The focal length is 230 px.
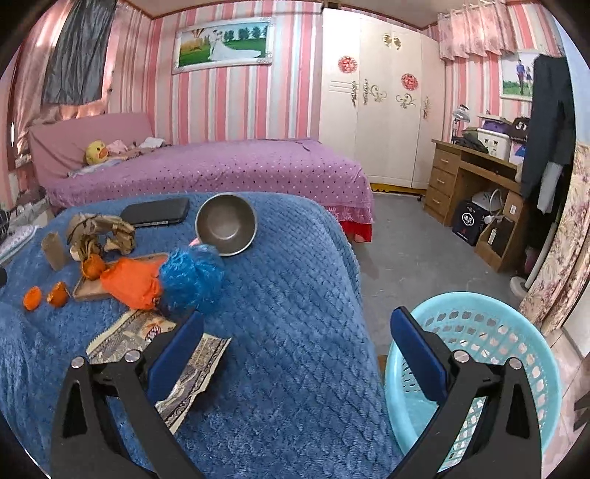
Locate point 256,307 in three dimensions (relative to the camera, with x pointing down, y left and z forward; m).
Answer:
(0.064, 0.038, 0.214)

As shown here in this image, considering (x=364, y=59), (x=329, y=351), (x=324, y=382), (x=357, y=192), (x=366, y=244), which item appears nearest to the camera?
(x=324, y=382)

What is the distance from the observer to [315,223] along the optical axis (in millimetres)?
380

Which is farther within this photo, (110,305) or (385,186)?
(385,186)

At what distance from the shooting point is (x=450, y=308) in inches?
9.02

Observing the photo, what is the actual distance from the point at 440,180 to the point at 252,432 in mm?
2235

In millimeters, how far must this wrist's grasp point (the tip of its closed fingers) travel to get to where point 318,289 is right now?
111

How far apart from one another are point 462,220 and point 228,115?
2.821 m

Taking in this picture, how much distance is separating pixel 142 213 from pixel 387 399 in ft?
1.535

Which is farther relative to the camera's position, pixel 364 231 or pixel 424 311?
pixel 364 231

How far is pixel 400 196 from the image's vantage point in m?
2.358

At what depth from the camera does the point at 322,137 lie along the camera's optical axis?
216.2 centimetres

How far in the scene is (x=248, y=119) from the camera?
2539 mm

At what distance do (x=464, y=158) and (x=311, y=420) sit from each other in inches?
81.40

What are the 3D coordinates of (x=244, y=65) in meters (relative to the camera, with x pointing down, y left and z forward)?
(-2.211, 0.641, 2.159)

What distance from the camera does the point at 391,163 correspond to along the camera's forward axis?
2.329 metres

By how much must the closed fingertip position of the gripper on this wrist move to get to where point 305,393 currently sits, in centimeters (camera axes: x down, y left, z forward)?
(7.2, -0.6, 0.7)

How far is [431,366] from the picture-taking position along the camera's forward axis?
2.50 inches

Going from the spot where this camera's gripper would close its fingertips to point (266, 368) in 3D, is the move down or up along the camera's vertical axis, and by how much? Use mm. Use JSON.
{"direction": "down", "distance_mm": 60}

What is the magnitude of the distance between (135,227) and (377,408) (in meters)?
0.445

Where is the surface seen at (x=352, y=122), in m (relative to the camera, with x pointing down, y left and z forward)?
(-1.254, -0.595, 2.094)

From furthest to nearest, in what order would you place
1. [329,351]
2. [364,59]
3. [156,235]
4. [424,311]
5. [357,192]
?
[364,59] → [357,192] → [156,235] → [424,311] → [329,351]

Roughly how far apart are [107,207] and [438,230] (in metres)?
2.067

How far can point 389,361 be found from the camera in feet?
0.521

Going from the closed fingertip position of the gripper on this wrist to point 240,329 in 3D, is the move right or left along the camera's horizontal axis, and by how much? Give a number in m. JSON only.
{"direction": "left", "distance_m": 0.050}

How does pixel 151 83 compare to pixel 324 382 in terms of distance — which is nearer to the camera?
pixel 324 382

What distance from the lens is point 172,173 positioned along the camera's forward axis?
3.073 ft
